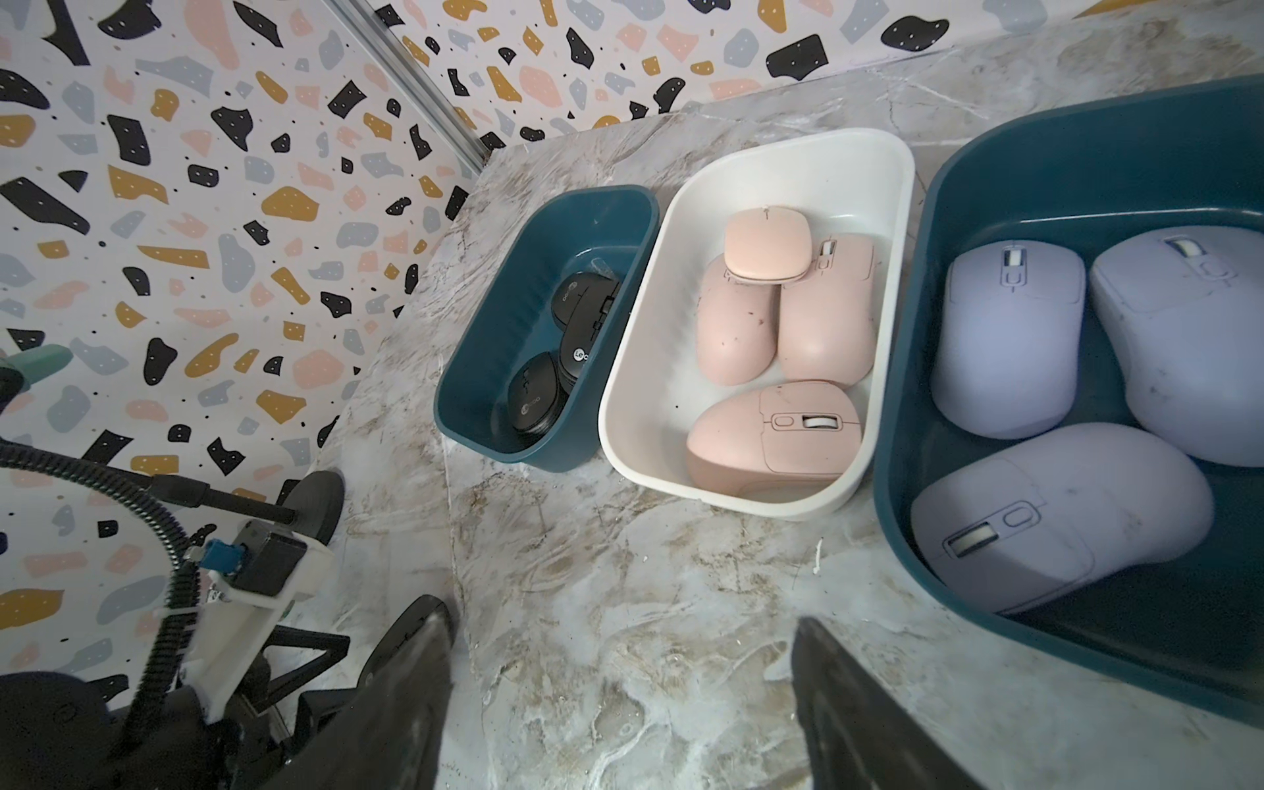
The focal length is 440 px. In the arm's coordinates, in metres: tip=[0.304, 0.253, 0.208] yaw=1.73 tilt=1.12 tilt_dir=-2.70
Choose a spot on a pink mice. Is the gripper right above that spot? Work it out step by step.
Pink mice: at (779, 437)
Spot straight below the gripper: (802, 681)
Gap right in the image ≈ 0.018 m (as if seen from straight overhead; perspective puts the point's pixel left of the landing spot)
Gap up in the image ≈ 0.111 m
Image right, in the arm's axes = (cos(yaw), sin(yaw)) = (cos(1.73), sin(1.73)) = (-0.159, 0.987)
Image up, in the arm's axes = (-sin(yaw), cos(yaw)) = (-0.987, -0.159)
Move = gap right · image right + gap up · image up = 0.018 · (-0.159, 0.987) + 0.111 · (-0.987, -0.159) = (-0.112, 0.000) m
Target = tip + move = (0.304, 0.253) + (-0.112, 0.000) = (0.192, 0.253) m
Distance to move = √((-0.112)² + 0.000²) = 0.112 m
Lined up (within 0.02 m)? 0.112 ≥ 0.02, so no
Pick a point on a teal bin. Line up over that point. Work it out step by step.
Teal bin: at (1081, 176)
Spot straight below the gripper: (802, 681)
Gap right in the image ≈ 0.197 m
Gap up in the image ≈ 0.213 m
Image right, in the arm's axes = (cos(yaw), sin(yaw)) = (cos(1.73), sin(1.73)) = (-0.159, 0.987)
Image up, in the arm's axes = (-sin(yaw), cos(yaw)) = (-0.987, -0.159)
Move = gap right · image right + gap up · image up = 0.197 · (-0.159, 0.987) + 0.213 · (-0.987, -0.159) = (-0.242, 0.161) m
Target = tip + move = (0.304, 0.253) + (-0.242, 0.161) = (0.062, 0.414) m
Distance to move = √((-0.242)² + 0.161²) = 0.291 m
Lined up before the move (within 0.02 m)? 0.291 ≥ 0.02, so no
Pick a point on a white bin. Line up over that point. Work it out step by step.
White bin: at (840, 176)
Spot straight below the gripper: (802, 681)
Gap right in the image ≈ 0.093 m
Gap up in the image ≈ 0.279 m
Image right, in the arm's axes = (cos(yaw), sin(yaw)) = (cos(1.73), sin(1.73)) = (-0.159, 0.987)
Image up, in the arm's axes = (-sin(yaw), cos(yaw)) = (-0.987, -0.159)
Move = gap right · image right + gap up · image up = 0.093 · (-0.159, 0.987) + 0.279 · (-0.987, -0.159) = (-0.290, 0.047) m
Target = tip + move = (0.304, 0.253) + (-0.290, 0.047) = (0.014, 0.300) m
Distance to move = √((-0.290)² + 0.047²) = 0.294 m
Lined up before the move (within 0.02 m)? 0.294 ≥ 0.02, so no
